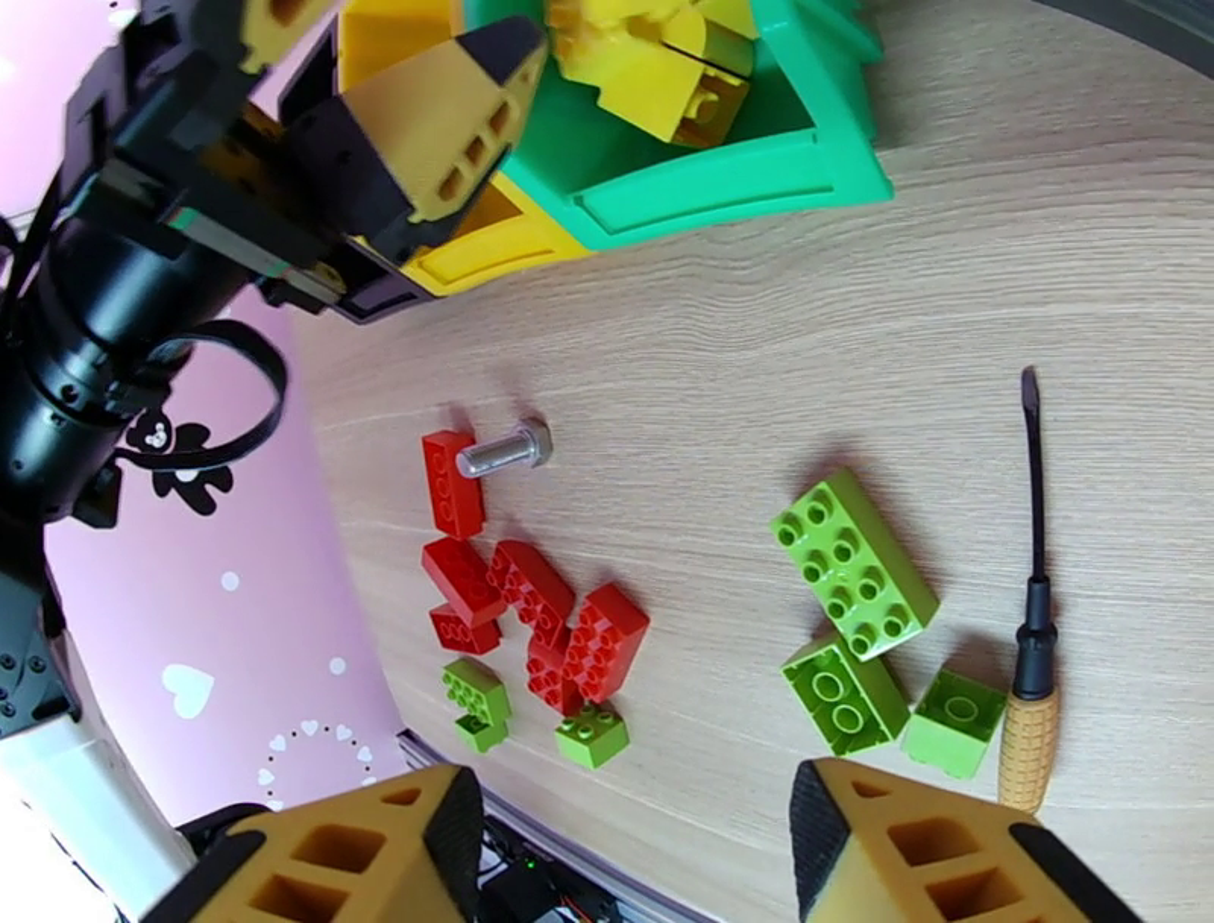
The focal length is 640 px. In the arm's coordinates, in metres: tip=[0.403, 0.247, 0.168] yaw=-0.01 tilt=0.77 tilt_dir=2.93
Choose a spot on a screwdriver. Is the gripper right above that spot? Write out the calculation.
Screwdriver: pixel (1031, 726)
Spot straight below the gripper: (954, 510)
Error right in the picture ≈ 0.053 m
Error up in the picture ≈ -0.061 m
Picture right, in the arm's axes = (cos(yaw), sin(yaw)) = (cos(-0.01), sin(-0.01)) = (1.000, -0.010)
Picture up, in the arm's axes = (-sin(yaw), cos(yaw)) = (0.010, 1.000)
Move = error right * picture right + error up * picture up = 0.053 * (1.000, -0.010) + (-0.061) * (0.010, 1.000) = (0.052, -0.062) m
New position = tip + move = (0.403, 0.247) + (0.052, -0.062) = (0.455, 0.185) m
Length of the move = sqrt(0.052^2 + (-0.062)^2) = 0.081 m
Lined up (within 0.02 m)? 0.081 >= 0.02, so no
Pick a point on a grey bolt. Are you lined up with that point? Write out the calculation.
Grey bolt: pixel (528, 444)
Spot straight below the gripper: (954, 510)
Error right in the picture ≈ -0.212 m
Error up in the picture ≈ -0.016 m, ignoring height (the point only appears above the landing spot because of the viewpoint)
Picture right, in the arm's axes = (cos(yaw), sin(yaw)) = (cos(-0.01), sin(-0.01)) = (1.000, -0.010)
Picture up, in the arm's axes = (-sin(yaw), cos(yaw)) = (0.010, 1.000)
Move = error right * picture right + error up * picture up = -0.212 * (1.000, -0.010) + (-0.016) * (0.010, 1.000) = (-0.212, -0.014) m
New position = tip + move = (0.403, 0.247) + (-0.212, -0.014) = (0.191, 0.233) m
Length of the move = sqrt((-0.212)^2 + (-0.014)^2) = 0.212 m
Lined up (within 0.02 m)? 0.212 >= 0.02, so no
